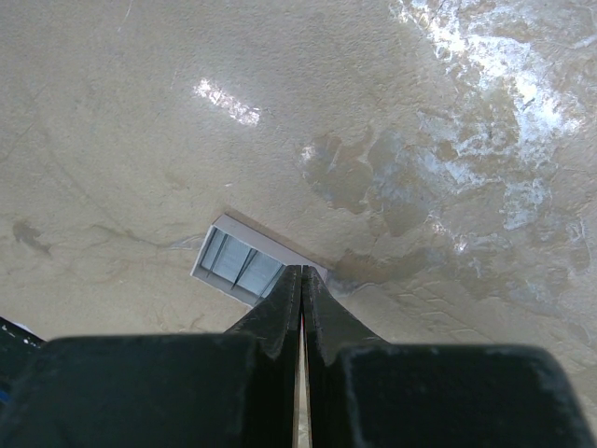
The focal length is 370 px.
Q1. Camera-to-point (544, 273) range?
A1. approximately 15.0 cm

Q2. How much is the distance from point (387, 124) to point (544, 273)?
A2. approximately 9.0 cm

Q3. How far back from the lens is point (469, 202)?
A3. approximately 14.4 cm

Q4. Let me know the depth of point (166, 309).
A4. approximately 19.4 cm

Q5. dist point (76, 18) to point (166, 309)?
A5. approximately 13.6 cm

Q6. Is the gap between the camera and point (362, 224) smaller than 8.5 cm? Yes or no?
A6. no

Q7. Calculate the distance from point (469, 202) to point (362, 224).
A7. approximately 4.3 cm

